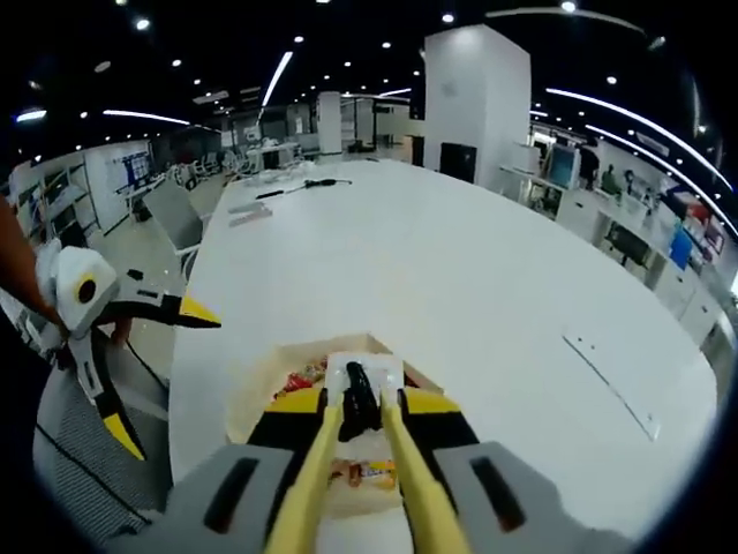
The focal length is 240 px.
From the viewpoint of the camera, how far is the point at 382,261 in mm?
477

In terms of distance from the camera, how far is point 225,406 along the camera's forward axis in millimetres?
226

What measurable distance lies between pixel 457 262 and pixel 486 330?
0.19m

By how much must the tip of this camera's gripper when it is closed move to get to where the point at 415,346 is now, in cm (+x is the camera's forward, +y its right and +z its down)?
(18.0, 5.6, 2.8)

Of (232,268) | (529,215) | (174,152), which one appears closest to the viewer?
(232,268)

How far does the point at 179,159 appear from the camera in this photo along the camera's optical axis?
4503 millimetres

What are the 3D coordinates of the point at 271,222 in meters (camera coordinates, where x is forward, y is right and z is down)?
(0.665, -0.273, -0.181)

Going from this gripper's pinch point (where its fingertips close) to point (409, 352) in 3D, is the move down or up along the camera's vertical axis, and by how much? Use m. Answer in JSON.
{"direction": "down", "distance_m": 0.033}

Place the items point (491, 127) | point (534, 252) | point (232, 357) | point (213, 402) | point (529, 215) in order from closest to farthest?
point (213, 402), point (232, 357), point (534, 252), point (529, 215), point (491, 127)

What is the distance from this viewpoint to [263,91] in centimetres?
421.5

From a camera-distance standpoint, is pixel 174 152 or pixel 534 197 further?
pixel 174 152

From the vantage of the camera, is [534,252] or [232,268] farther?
[534,252]

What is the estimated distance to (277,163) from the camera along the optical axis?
14.726 feet

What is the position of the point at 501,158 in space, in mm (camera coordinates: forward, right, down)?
(2282, 1630, -1488)

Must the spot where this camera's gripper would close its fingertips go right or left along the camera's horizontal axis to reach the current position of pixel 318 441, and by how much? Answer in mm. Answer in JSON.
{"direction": "left", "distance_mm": 26}

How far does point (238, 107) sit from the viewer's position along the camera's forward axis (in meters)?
4.44

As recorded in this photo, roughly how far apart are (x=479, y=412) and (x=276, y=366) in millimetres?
240

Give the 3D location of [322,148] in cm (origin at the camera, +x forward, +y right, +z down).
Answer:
(540.2, -105.8, -341.6)

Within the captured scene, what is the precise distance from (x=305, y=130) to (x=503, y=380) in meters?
6.65

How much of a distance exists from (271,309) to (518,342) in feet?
1.26

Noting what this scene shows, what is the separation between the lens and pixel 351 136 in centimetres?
542.1

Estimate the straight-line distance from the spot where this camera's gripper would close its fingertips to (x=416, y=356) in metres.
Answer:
0.18

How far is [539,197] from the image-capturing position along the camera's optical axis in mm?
2742

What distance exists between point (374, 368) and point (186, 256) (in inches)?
49.16

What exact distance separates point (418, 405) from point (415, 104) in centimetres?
390.0

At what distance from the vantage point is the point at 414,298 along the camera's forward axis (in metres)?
0.39
